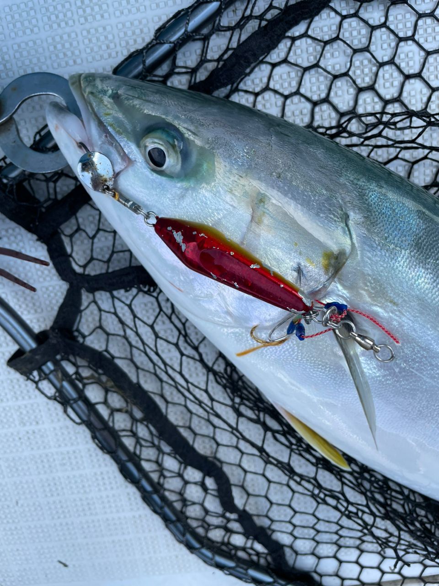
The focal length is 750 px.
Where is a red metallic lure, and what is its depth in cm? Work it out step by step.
Position in the image: (227, 263)
Endpoints: (156, 222), (308, 309)
Size in the image = √((308 - 156)² + (309 - 222)²) = 175 px
Actual size ≈ 9.7 cm
Depth = focal length · actual size / size in the image = 750 · 9.7 / 175 = 41.6 cm
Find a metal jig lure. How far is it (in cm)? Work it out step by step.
Position in the image: (232, 267)
Endpoints: (77, 166), (389, 361)
Size in the image = √((389 - 77)² + (361 - 166)²) = 368 px
Actual size ≈ 20.5 cm
Depth = focal length · actual size / size in the image = 750 · 20.5 / 368 = 41.8 cm
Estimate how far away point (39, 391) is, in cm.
57.3
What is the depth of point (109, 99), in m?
0.43
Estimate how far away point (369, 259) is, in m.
0.43
